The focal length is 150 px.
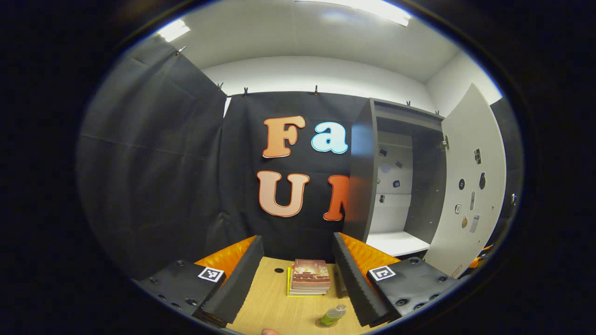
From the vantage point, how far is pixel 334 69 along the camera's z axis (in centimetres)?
127.2

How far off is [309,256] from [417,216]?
2.366ft

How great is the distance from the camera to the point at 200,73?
23.88 inches

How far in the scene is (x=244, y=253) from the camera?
10.4 centimetres

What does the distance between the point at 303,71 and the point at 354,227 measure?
65.31 inches

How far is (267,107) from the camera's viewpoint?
1.023 meters

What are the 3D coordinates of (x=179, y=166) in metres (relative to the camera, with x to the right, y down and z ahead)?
(-0.594, -0.017, 0.584)

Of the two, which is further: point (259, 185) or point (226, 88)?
point (226, 88)

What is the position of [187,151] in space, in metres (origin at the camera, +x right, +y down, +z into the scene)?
(-0.590, -0.106, 0.642)

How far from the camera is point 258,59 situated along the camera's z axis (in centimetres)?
138.2

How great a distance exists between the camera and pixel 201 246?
0.633 meters

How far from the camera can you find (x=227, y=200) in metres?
0.896

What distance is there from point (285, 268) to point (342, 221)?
19.47 inches

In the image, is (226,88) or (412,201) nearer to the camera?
(412,201)

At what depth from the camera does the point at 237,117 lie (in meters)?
1.002

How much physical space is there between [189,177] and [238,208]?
16.75 inches

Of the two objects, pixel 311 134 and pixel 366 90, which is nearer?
pixel 311 134
